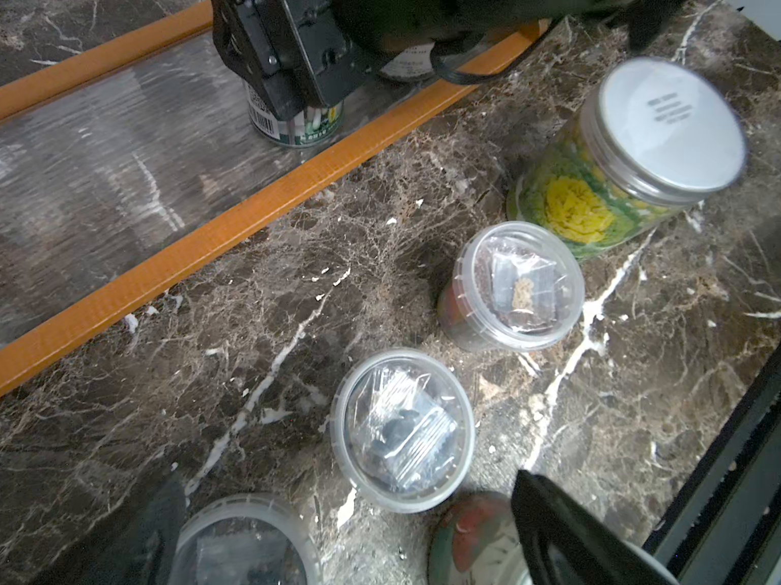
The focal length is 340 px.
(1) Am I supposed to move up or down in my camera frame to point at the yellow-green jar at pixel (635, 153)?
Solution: up
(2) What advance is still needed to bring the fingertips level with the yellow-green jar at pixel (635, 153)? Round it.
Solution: 13 centimetres
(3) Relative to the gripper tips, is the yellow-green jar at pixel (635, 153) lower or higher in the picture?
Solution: higher
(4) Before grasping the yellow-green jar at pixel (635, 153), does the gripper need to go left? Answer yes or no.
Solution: no
